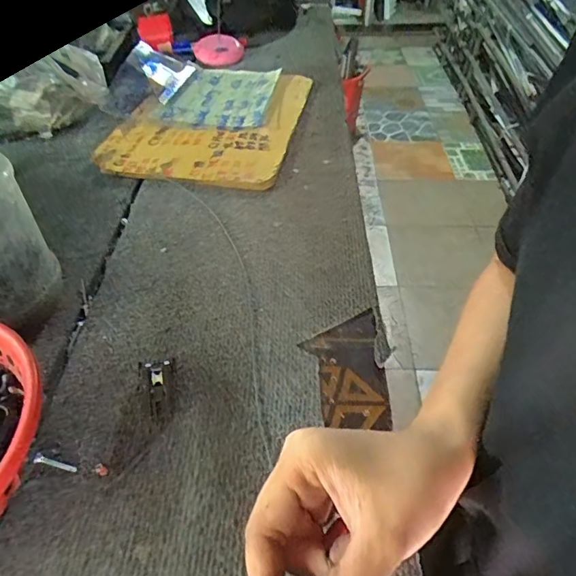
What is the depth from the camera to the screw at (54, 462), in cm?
32.6
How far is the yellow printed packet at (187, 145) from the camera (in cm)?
67.6
